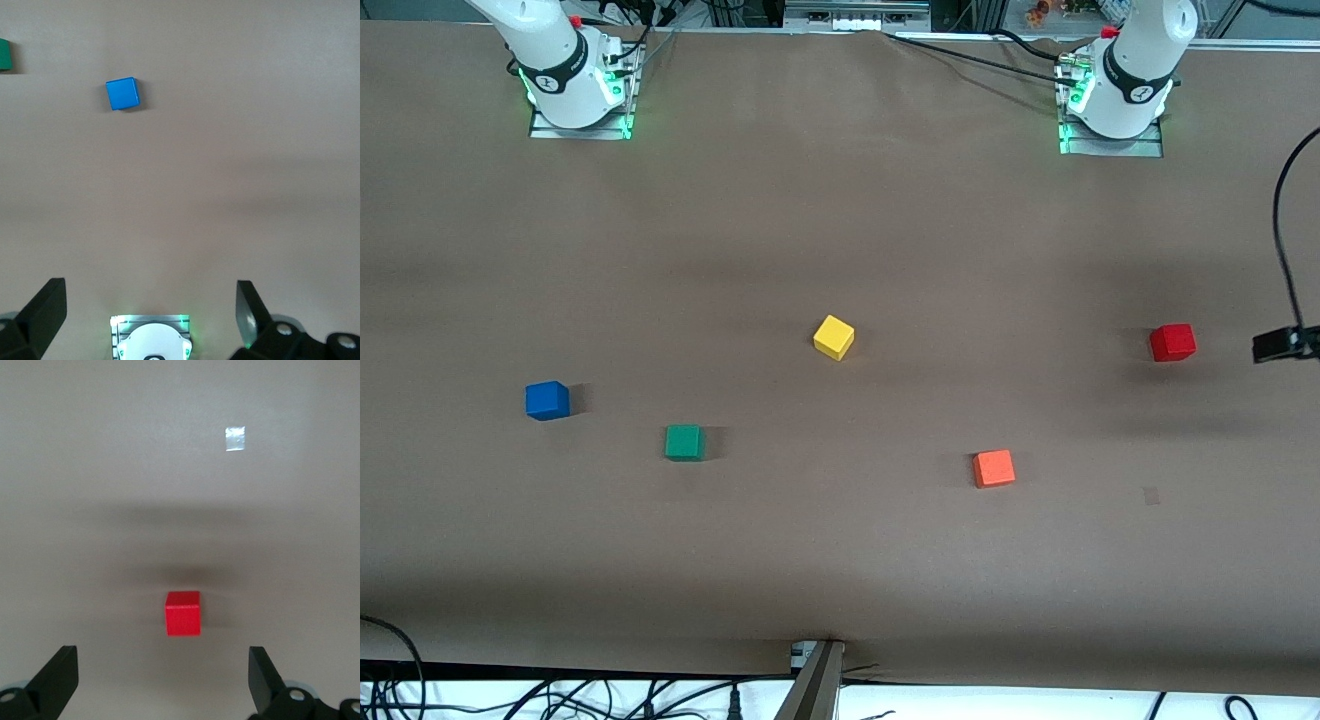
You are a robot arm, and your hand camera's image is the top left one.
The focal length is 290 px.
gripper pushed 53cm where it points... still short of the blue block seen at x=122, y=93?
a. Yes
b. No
b
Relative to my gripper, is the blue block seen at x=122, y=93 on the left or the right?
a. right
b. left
b
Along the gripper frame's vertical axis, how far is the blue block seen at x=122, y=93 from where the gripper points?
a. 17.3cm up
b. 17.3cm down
a
